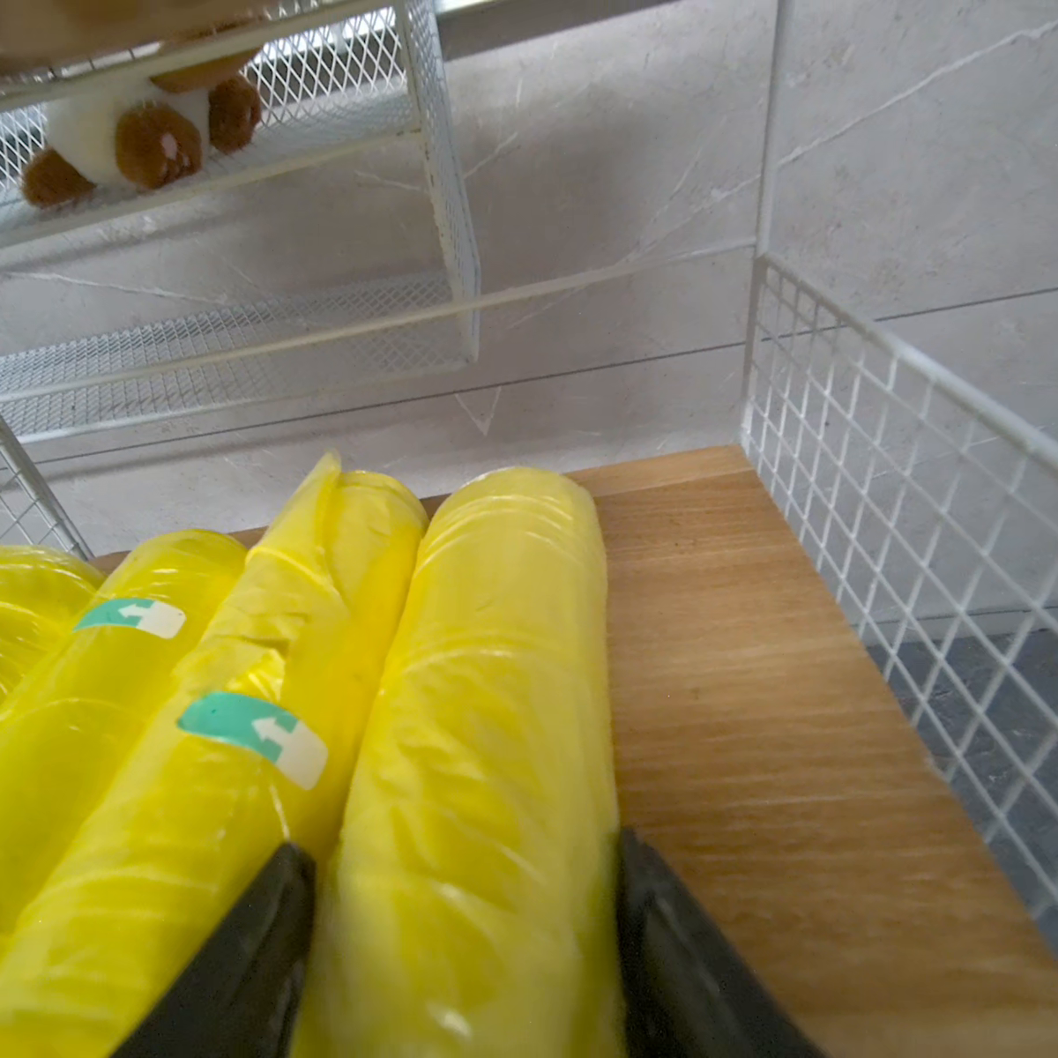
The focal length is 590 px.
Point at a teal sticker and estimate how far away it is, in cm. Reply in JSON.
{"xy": [247, 721], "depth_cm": 11.1}
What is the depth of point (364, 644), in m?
0.134
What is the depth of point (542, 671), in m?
0.107
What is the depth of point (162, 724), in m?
0.116
